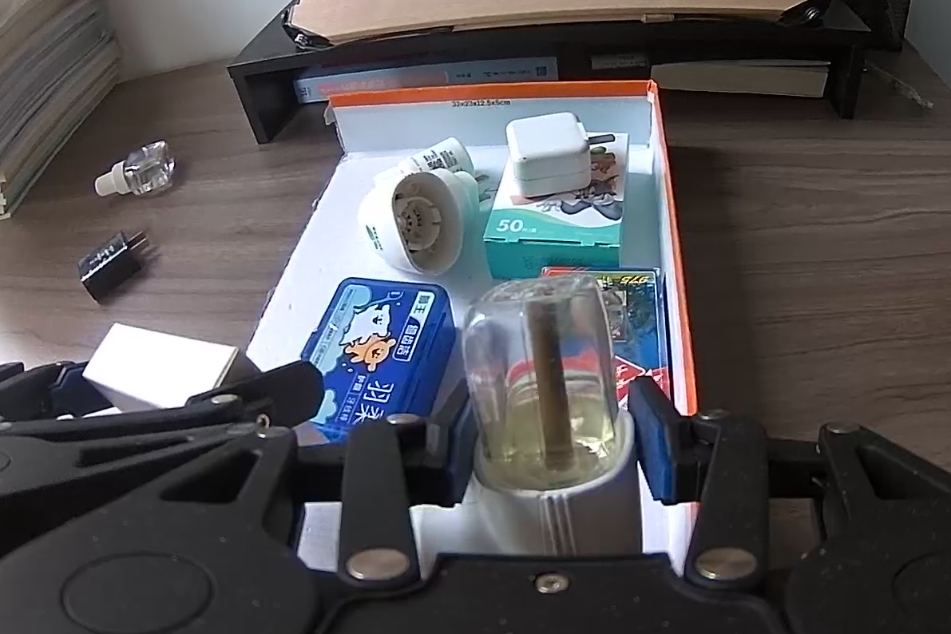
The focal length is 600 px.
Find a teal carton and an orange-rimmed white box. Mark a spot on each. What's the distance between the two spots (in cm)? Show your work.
Teal carton: pixel (577, 227), depth ≈ 29.6 cm
Orange-rimmed white box: pixel (382, 127), depth ≈ 40.2 cm
Offset across the image ≈ 15.2 cm
Depth offset = 40.2 − 29.6 = 10.6 cm
Straight-line distance = √(offset across the image² + depth offset²) = √(15.2² + 10.6²) = 18.5 cm
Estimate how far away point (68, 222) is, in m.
0.40
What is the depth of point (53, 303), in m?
0.33
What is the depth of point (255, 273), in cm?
33.7
